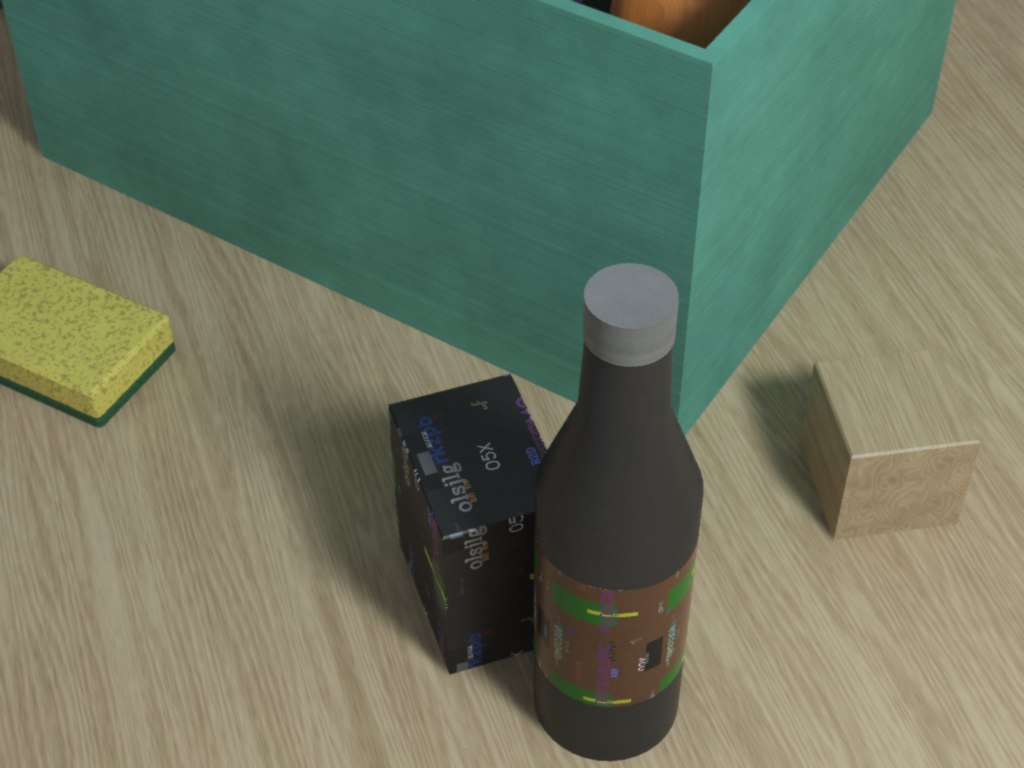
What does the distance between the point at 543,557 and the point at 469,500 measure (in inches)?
2.15

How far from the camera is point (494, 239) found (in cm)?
78.6

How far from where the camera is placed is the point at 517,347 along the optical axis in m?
0.828

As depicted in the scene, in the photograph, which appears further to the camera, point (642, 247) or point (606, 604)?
point (642, 247)

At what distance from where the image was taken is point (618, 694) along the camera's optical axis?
66.1 cm

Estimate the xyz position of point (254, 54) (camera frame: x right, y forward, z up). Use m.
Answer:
(-0.119, 0.798, 0.152)

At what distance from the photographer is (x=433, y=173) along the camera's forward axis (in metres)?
0.781

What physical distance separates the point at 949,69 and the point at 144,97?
0.463 m

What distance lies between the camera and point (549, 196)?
747 millimetres

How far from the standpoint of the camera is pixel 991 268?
89.3 cm

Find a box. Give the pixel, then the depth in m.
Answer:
(469, 515), 0.664 m

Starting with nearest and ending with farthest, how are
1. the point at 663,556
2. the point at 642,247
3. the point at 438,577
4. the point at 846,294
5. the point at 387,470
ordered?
the point at 663,556 → the point at 438,577 → the point at 642,247 → the point at 387,470 → the point at 846,294

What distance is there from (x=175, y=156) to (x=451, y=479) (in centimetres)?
30.0

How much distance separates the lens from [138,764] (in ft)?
2.285

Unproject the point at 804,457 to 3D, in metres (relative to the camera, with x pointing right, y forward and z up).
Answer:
(0.136, 0.805, -0.034)

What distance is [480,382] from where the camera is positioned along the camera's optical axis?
712mm

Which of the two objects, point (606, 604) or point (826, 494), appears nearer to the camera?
point (606, 604)

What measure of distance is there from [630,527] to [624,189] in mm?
182
